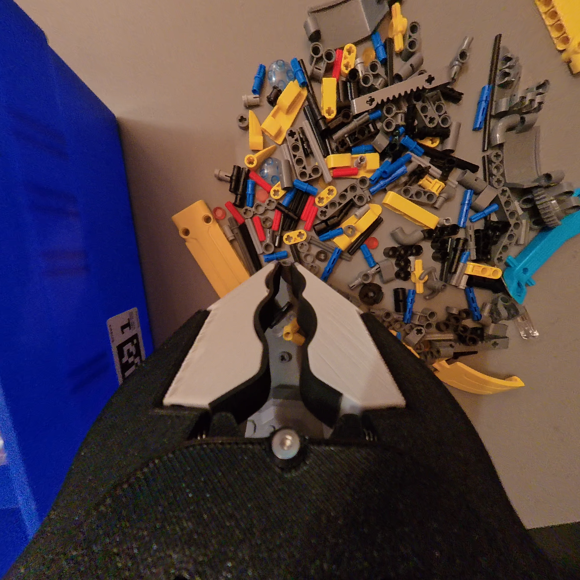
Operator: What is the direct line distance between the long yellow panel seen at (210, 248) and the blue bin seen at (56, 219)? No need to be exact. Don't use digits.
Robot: Seven centimetres
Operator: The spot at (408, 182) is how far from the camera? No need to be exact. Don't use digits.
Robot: Sixteen centimetres
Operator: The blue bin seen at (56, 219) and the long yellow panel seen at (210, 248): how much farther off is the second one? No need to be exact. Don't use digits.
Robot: Six centimetres
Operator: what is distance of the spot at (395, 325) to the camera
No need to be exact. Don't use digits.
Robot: Seventeen centimetres
